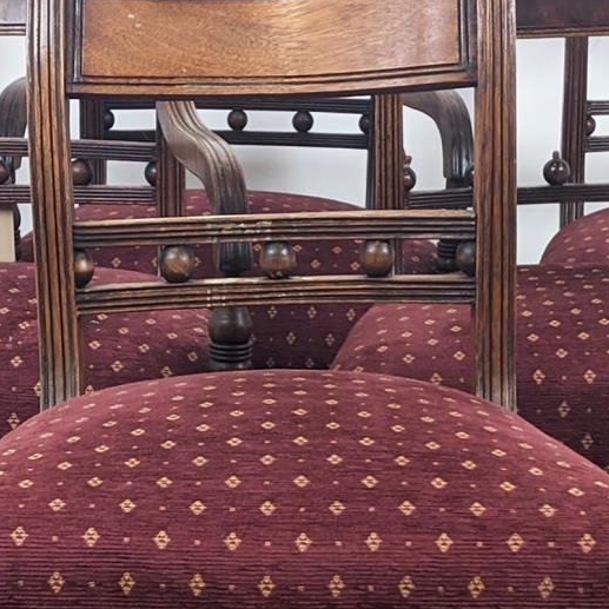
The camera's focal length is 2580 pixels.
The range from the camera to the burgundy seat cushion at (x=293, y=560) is 1.64 m.
